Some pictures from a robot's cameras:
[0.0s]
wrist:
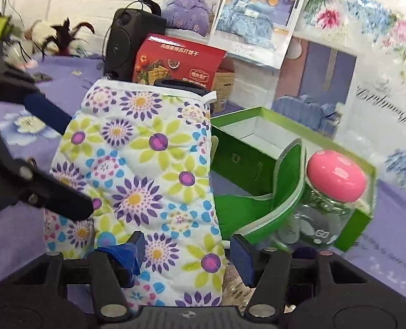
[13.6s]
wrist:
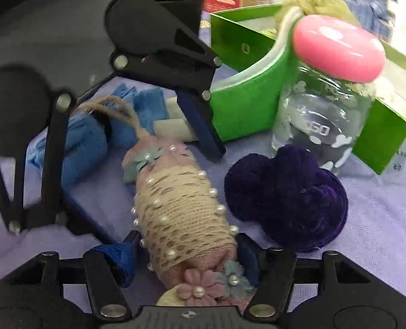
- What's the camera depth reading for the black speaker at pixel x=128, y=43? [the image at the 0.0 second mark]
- 60.0 centimeters
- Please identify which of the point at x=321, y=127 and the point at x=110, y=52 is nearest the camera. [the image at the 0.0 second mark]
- The point at x=321, y=127
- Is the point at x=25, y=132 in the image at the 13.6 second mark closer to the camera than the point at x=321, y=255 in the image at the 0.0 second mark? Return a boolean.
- False
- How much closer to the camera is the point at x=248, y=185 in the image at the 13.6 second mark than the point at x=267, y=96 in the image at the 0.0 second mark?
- 45.4 centimeters
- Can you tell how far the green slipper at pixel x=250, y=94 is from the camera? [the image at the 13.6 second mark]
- 16.9 centimeters
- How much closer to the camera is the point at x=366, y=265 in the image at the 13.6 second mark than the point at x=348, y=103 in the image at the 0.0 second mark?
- 32.9 centimeters
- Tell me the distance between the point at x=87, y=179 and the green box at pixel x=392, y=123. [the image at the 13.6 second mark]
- 26.0 centimeters
